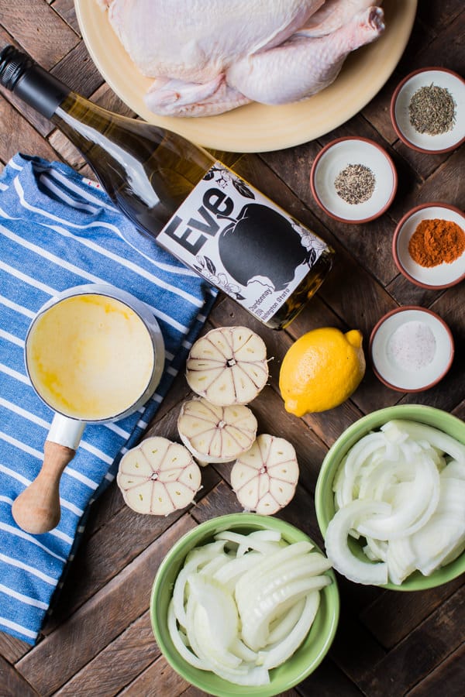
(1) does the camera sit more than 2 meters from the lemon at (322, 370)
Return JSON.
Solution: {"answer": false}
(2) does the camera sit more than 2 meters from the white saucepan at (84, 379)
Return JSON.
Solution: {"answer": false}
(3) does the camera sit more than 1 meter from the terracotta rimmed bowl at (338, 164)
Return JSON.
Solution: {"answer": false}
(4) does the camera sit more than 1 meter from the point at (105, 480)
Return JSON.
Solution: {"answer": false}
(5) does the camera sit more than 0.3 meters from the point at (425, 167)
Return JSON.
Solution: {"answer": true}
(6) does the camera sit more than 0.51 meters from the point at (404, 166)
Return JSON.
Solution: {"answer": true}
